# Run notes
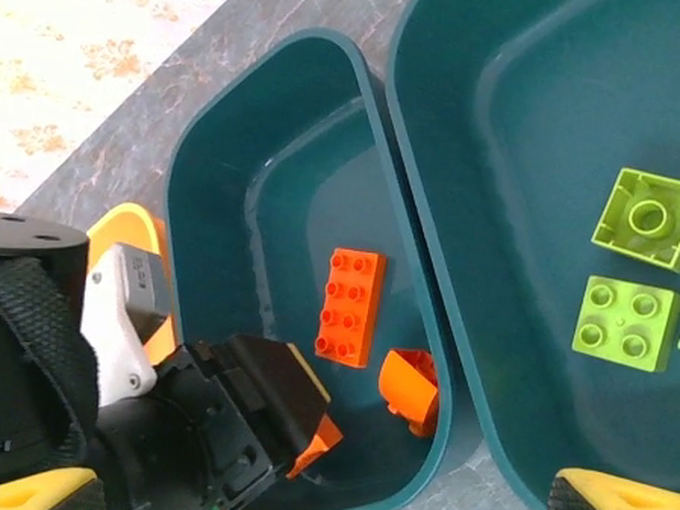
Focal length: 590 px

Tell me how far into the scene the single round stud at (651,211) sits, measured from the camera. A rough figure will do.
Roughly 24 centimetres

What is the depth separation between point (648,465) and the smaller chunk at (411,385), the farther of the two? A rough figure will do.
Roughly 4 centimetres

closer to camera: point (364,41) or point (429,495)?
Point (429,495)

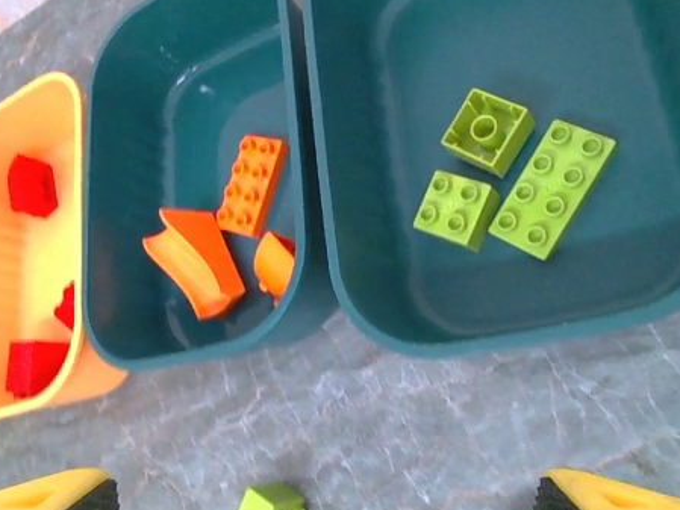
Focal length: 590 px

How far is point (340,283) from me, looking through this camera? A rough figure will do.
Roughly 27 centimetres

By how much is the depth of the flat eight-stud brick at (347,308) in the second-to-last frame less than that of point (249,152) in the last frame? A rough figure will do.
5 centimetres

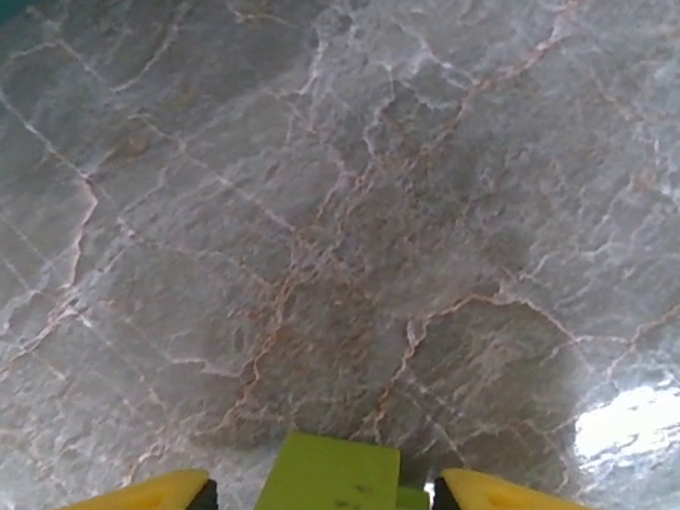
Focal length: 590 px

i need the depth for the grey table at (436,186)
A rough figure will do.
Roughly 9 centimetres

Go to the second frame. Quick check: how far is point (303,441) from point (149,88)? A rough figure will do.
Roughly 28 centimetres

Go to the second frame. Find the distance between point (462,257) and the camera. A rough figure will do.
Roughly 31 centimetres

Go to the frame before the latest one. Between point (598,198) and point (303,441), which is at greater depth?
Point (303,441)

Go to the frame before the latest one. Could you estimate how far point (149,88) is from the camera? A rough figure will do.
Roughly 43 centimetres

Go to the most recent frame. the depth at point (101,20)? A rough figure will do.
Roughly 9 centimetres

